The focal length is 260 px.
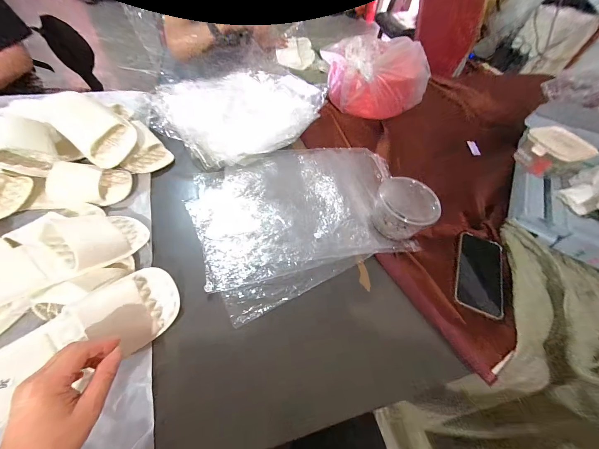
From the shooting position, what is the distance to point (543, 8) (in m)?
1.737

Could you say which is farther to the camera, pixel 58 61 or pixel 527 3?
pixel 527 3

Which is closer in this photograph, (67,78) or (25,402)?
(25,402)

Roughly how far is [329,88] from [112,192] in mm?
674

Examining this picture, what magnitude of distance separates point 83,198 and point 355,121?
0.709 m

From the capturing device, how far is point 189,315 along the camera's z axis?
15.80 inches

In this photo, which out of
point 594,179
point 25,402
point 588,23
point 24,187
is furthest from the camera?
point 588,23

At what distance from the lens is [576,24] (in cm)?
166.4

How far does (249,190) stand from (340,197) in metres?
0.200

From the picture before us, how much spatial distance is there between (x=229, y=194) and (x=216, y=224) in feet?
0.263

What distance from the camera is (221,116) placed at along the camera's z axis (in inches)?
24.35

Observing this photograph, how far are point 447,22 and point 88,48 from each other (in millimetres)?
1958

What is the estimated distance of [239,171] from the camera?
583 millimetres

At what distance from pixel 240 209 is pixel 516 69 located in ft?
8.211

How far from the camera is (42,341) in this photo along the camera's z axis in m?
0.313

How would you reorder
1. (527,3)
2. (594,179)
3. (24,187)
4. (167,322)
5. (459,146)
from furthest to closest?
(527,3), (459,146), (594,179), (24,187), (167,322)

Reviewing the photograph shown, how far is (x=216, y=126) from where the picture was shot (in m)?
0.606

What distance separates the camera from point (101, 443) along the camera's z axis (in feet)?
0.993

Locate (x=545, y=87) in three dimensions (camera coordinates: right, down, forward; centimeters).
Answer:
(93.1, -51.8, 96.5)

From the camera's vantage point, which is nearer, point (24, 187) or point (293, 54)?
point (24, 187)

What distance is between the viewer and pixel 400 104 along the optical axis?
2.683 ft

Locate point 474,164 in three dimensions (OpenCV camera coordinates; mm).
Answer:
(481, -165, 702)

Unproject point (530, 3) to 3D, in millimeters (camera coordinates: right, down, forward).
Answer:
(1659, -1590, 1835)
